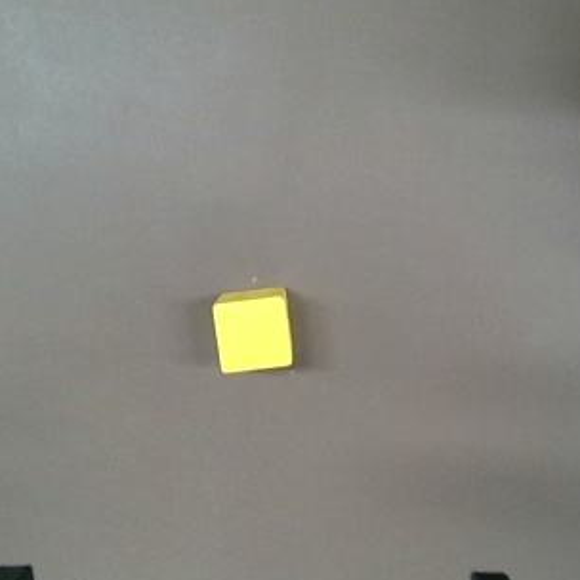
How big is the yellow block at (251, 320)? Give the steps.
Real size ~ 5.4 cm
Edges: (248, 290), (257, 368)
Size in pixels = sqrt((257 - 248)**2 + (368 - 290)**2) = 79 px
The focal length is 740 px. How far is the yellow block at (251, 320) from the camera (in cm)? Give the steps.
Depth = focal length * real size / size in pixels = 740 * 5.4 / 79 = 50.6 cm
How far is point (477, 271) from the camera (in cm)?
54.4
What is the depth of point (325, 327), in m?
0.556
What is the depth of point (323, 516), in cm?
58.5
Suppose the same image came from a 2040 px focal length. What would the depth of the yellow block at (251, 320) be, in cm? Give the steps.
Depth = focal length * real size / size in pixels = 2040 * 5.4 / 79 = 139.4 cm
